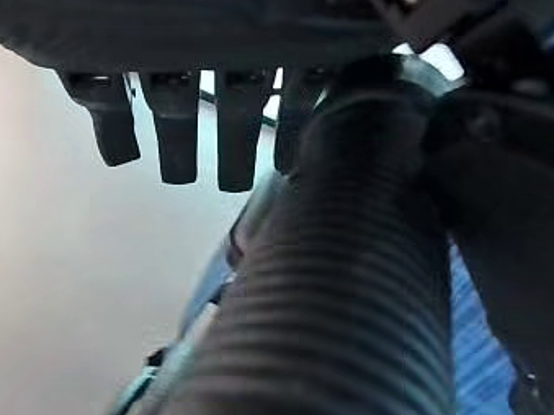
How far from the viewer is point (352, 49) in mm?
79

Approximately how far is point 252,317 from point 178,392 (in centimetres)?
1.1

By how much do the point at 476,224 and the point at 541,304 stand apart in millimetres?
13

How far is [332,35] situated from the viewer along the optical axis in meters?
0.073

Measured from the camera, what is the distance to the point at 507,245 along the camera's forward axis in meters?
0.063

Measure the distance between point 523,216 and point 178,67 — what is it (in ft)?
0.190

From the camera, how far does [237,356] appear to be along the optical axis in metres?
0.050

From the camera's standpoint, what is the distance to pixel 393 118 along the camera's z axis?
0.081 m

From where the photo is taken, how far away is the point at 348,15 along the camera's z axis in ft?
0.217

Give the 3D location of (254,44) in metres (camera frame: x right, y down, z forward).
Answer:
(-0.004, -0.025, 0.076)

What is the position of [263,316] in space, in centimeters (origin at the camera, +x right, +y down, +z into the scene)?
(-0.2, 1.2, 5.4)

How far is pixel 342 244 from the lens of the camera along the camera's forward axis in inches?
2.45

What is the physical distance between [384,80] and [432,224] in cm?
3.5

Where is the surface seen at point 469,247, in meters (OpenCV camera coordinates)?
(0.025, 0.005, 0.068)

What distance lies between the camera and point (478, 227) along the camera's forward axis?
65mm

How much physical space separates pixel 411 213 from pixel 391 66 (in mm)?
38

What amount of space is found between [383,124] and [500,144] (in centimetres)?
2.4

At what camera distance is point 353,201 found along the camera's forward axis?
6.6 cm
